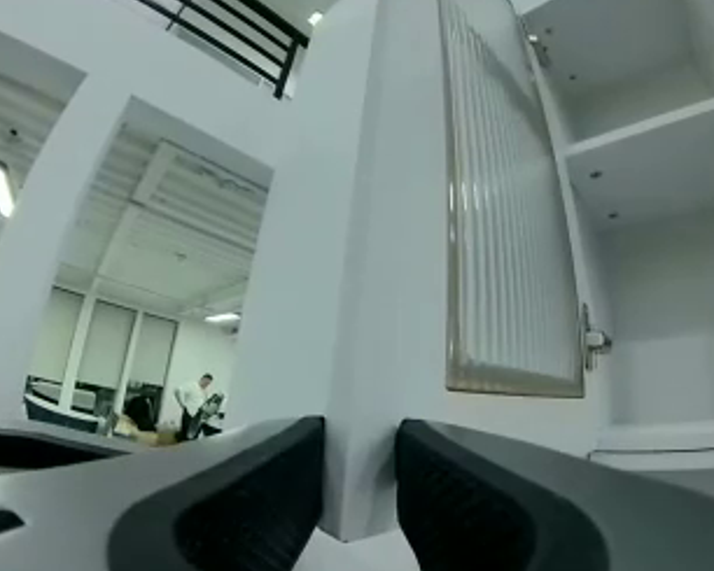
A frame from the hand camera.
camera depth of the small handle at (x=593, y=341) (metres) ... 0.292
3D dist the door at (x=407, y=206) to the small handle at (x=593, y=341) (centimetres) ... 26.7
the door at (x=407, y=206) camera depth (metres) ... 0.138
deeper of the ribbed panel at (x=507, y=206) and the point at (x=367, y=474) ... ribbed panel at (x=507, y=206)
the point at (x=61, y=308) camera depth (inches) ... 180.2
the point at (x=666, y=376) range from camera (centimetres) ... 39.6
